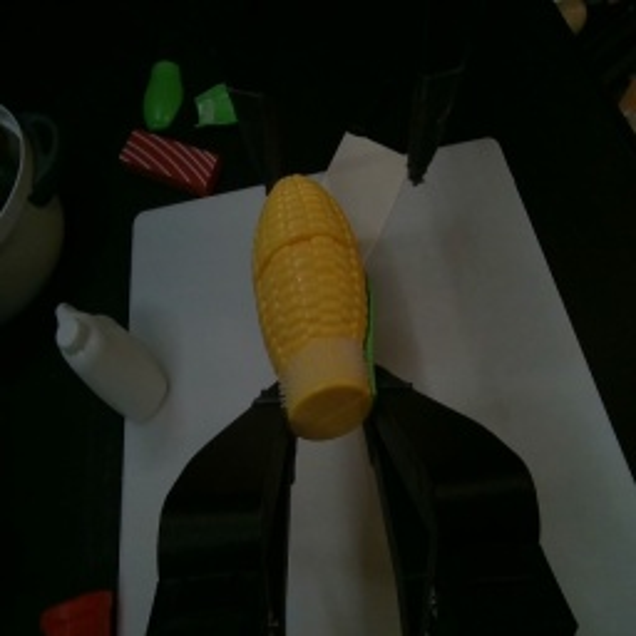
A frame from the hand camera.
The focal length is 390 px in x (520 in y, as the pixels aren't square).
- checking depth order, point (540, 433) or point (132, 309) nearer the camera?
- point (540, 433)
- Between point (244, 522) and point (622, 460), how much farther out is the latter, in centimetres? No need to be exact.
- approx. 14 centimetres
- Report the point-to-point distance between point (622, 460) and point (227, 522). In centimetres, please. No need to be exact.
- approx. 23 centimetres
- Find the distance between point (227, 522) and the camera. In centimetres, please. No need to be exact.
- approx. 7 centimetres
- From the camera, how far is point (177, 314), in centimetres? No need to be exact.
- approx. 25 centimetres
